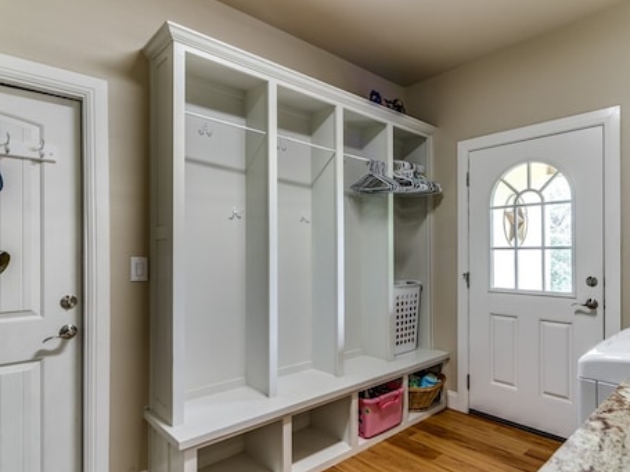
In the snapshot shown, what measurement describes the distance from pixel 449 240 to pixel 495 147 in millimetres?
753

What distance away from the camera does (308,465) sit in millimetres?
2078

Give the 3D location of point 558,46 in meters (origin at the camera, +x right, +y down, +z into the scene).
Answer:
(1.58, -1.23, 2.40)

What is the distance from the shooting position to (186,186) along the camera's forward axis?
2206 millimetres

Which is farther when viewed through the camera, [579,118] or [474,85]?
[474,85]

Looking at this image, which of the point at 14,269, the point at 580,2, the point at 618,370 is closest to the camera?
the point at 618,370

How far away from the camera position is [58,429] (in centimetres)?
185

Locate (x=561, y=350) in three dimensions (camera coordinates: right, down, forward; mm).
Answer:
(1586, 739, 2273)

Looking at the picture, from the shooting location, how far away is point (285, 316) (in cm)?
255

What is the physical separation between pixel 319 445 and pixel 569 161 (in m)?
2.37

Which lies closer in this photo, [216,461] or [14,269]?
[14,269]

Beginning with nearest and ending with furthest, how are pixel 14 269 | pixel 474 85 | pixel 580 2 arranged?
pixel 14 269 < pixel 580 2 < pixel 474 85

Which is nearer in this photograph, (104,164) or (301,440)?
(104,164)

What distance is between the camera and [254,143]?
2330mm

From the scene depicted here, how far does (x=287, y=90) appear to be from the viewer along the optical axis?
90.2 inches

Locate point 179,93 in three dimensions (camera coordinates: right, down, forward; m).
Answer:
(-0.61, -0.65, 1.88)

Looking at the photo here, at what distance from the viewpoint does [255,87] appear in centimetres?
229

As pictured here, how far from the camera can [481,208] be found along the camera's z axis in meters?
2.72

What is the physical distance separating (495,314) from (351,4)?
2.21 meters

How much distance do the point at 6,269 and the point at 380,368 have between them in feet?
6.68

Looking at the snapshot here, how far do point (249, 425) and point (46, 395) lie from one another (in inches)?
36.0

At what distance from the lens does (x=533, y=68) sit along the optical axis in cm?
251

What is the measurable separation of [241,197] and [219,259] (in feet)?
1.31
